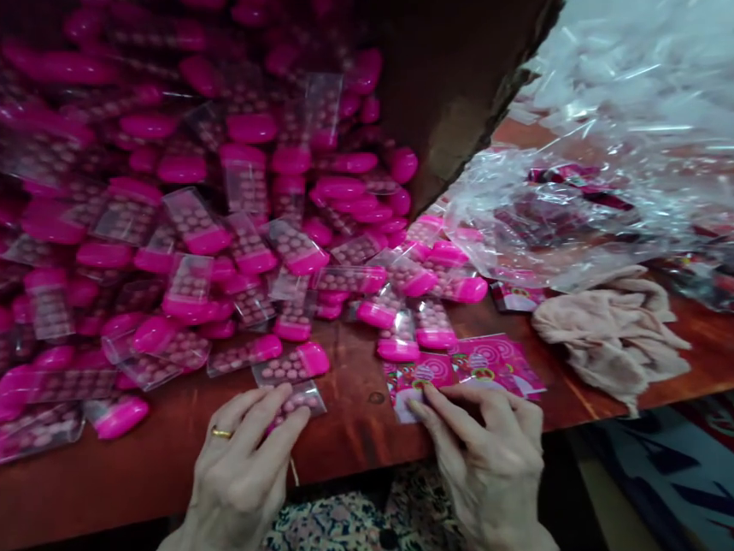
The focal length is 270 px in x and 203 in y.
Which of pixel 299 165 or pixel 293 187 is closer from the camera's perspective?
pixel 299 165

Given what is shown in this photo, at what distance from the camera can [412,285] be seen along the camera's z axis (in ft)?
0.948

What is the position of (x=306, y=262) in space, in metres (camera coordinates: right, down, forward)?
(-0.054, -0.015, 0.232)

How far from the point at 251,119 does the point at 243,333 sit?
0.259 metres

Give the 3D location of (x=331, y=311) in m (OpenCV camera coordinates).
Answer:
(-0.038, 0.050, 0.284)

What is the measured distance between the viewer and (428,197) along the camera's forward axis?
26.4cm

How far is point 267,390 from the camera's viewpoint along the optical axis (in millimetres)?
217

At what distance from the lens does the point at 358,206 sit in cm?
25.1

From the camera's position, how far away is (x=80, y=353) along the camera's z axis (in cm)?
19.1

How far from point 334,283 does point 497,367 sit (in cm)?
19.0

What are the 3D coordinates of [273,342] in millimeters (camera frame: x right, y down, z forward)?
(-90, 86, 249)

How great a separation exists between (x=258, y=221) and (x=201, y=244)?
0.187 ft

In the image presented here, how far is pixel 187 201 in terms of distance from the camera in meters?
0.191

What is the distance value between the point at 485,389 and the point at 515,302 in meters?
0.136

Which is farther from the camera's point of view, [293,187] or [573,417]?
[573,417]

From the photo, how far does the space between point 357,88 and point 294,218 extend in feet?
0.511

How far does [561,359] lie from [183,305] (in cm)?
37.0

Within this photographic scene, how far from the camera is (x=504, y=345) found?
315 mm

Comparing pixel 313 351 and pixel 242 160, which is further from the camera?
pixel 313 351

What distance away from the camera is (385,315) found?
28.8cm

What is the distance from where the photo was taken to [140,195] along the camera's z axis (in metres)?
0.178
